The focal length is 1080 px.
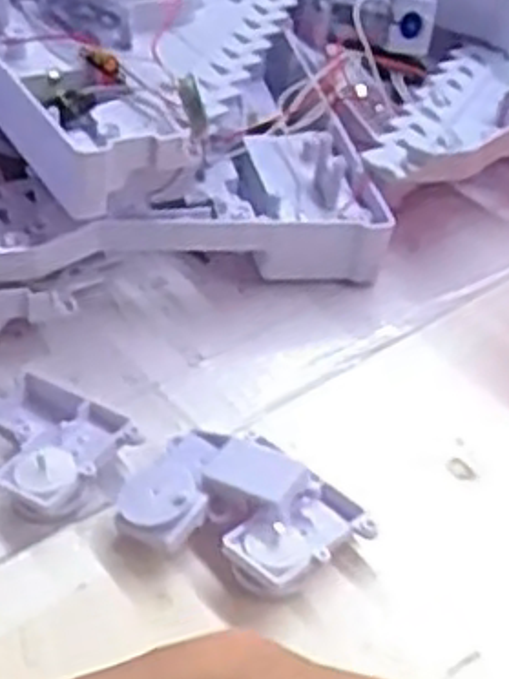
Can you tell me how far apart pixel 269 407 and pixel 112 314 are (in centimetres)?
7.1

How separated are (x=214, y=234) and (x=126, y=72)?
0.212 ft

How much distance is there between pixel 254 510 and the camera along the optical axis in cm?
30.9

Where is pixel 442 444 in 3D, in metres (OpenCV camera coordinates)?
(0.062, 0.034, 0.347)

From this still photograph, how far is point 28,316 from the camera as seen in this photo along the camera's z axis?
0.36m

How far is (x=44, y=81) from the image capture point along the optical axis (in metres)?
0.39

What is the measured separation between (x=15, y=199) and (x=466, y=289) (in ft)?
0.55

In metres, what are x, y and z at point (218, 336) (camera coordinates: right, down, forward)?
(-0.013, 0.000, 0.387)

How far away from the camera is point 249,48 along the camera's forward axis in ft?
1.42

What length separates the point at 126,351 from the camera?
0.37m

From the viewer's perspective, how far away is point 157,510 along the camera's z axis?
30.5 centimetres

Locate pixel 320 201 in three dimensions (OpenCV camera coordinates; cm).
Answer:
(2.4, -5.0, 39.9)

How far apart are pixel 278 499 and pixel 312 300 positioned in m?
0.12

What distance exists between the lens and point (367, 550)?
0.32m

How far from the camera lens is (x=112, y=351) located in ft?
1.22

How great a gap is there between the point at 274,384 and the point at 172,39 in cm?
14.4

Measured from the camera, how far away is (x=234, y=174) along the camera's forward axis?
16.48 inches

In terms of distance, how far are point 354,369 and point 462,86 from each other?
0.16 meters
